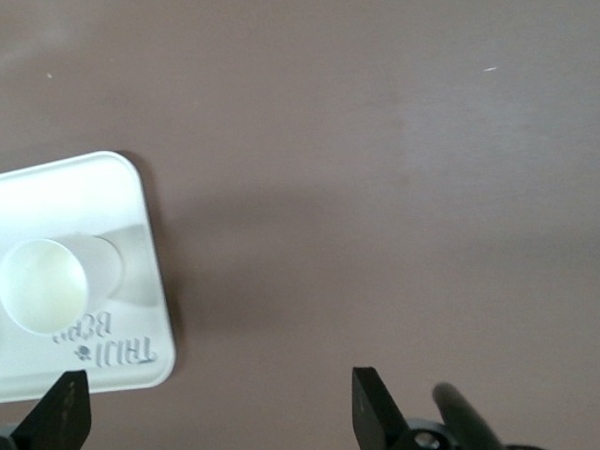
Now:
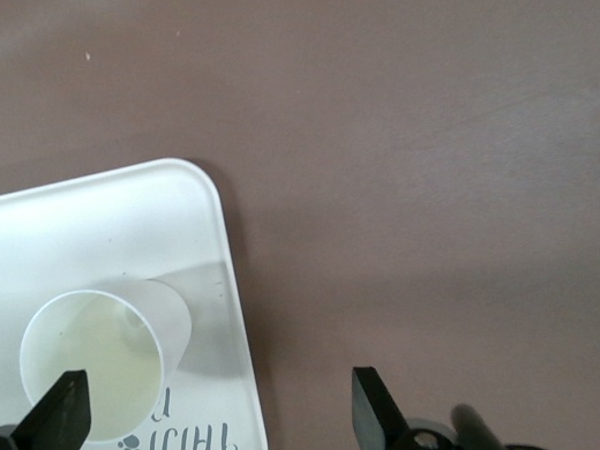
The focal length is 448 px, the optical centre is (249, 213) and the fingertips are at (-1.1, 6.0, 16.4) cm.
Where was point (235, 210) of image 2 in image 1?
[153, 187]
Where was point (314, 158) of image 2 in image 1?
[207, 151]
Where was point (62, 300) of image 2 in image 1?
[26, 246]
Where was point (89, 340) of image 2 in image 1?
[47, 276]
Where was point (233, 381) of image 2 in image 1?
[152, 308]
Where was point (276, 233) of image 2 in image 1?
[180, 204]
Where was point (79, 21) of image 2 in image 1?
[43, 50]
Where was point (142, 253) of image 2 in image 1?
[89, 218]
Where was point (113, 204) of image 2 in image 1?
[68, 183]
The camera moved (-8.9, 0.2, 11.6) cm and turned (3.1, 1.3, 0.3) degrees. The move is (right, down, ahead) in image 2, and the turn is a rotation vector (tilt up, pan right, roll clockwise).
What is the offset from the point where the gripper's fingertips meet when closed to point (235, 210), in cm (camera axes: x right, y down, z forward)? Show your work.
Same point in image 1: (153, 187)
Lens distortion: small
Corrected for the turn = (153, 187) rotated by (-3.1, -1.3, -0.3) degrees = (142, 212)
Disparity in x = 142 − 235 = -93 px
Pixels from centre = 142 − 249 = -107 px
Depth = (focal length × move right − pixels from centre × move ahead) / disparity = (448 × (-8.9) − (-107) × 11.6) / (-93) = (-3987.2 − (-1241.2)) / (-93) = -2746 / (-93) = 29.5 cm
Right of the camera = (x − centre x) × depth / focal length = (235 − 249) × 29.5 / 448 = -0.9 cm
Down from the camera = (y − centre y) × depth / focal length = (210 − 213) × 29.5 / 448 = -0.2 cm
From the fingertips = (right, down, depth) − fingertips = (-0.9, -0.2, 29.5) − (-1.1, 6.0, 16.4) = (0.2, -6.2, 13.1) cm
Would closing now pinch that exact spot? no
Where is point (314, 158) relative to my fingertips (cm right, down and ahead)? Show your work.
Same point in image 1: (207, 151)
Lens distortion: small
Corrected for the turn = (207, 151) rotated by (-3.1, -1.3, -0.3) degrees = (197, 176)
Disparity in x = 197 − 314 = -117 px
Pixels from centre = 197 − 249 = -52 px
Depth = (focal length × move right − pixels from centre × move ahead) / disparity = (448 × (-8.9) − (-52) × 11.6) / (-117) = (-3987.2 − (-603.2)) / (-117) = -3384 / (-117) = 28.9 cm
Right of the camera = (x − centre x) × depth / focal length = (314 − 249) × 28.9 / 448 = 4.2 cm
Down from the camera = (y − centre y) × depth / focal length = (158 − 213) × 28.9 / 448 = -3.5 cm
From the fingertips = (right, down, depth) − fingertips = (4.2, -3.5, 28.9) − (-1.1, 6.0, 16.4) = (5.3, -9.5, 12.5) cm
Would closing now pinch that exact spot? no
